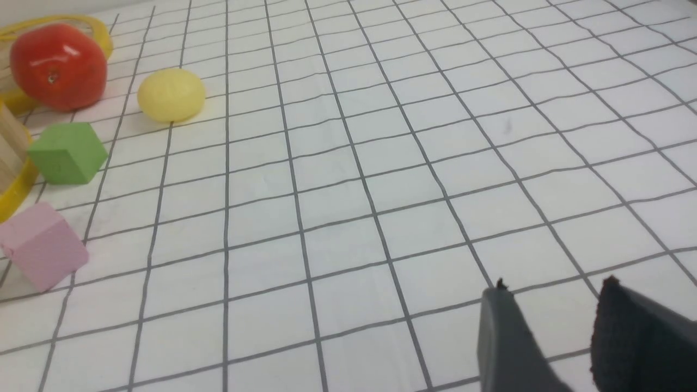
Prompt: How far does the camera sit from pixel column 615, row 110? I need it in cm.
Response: Around 36.8 cm.

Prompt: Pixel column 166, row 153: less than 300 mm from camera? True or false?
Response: False.

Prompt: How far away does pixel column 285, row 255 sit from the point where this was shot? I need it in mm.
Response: Pixel column 285, row 255 sits about 306 mm away.

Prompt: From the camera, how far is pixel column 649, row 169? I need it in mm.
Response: Depth: 318 mm.

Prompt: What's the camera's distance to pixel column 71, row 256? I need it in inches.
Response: Close to 12.3 in.

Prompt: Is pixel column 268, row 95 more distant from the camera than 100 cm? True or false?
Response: False.

